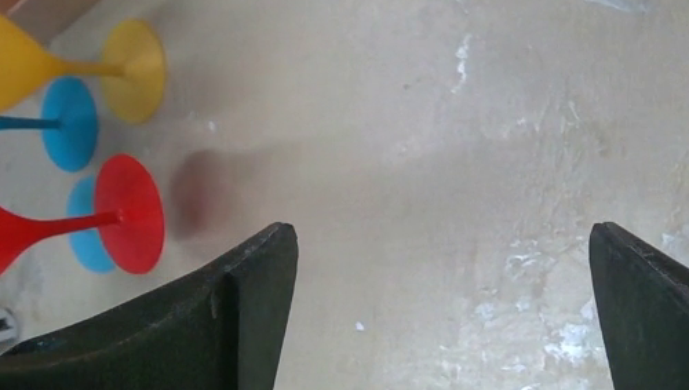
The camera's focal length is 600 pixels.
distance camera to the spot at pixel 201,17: 40.9 centimeters
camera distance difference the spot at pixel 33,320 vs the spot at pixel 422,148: 26.0 centimeters
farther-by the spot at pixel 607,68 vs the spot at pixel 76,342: 16.6 centimeters
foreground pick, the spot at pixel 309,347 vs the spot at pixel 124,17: The spot at pixel 309,347
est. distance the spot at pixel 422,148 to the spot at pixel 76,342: 24.6 centimeters
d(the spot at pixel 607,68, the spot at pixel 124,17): 35.1 centimeters
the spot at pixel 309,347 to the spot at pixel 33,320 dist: 31.5 centimeters
